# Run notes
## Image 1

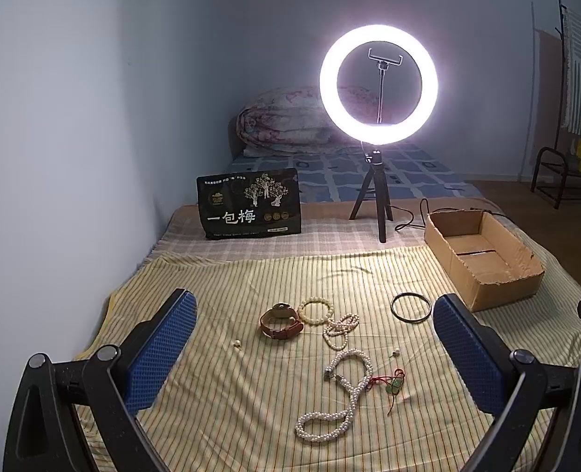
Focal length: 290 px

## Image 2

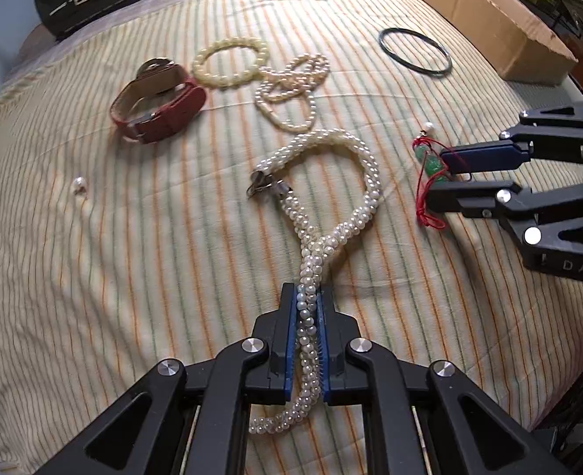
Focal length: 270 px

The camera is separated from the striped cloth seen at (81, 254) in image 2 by 11 centimetres.
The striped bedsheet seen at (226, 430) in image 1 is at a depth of 28 centimetres.
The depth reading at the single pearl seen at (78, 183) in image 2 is 12 centimetres.
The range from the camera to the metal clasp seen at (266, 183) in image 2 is 12 centimetres.
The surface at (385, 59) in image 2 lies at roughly 15 centimetres from the camera.
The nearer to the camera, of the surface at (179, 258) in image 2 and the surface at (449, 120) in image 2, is the surface at (179, 258) in image 2.
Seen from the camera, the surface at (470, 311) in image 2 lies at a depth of 11 centimetres.
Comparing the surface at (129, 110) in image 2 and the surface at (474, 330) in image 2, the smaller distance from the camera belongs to the surface at (474, 330) in image 2.
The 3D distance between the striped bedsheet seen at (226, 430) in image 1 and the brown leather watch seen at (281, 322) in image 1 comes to 20 centimetres.
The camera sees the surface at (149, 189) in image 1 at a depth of 63 centimetres.
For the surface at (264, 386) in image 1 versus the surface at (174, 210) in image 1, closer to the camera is the surface at (264, 386) in image 1.
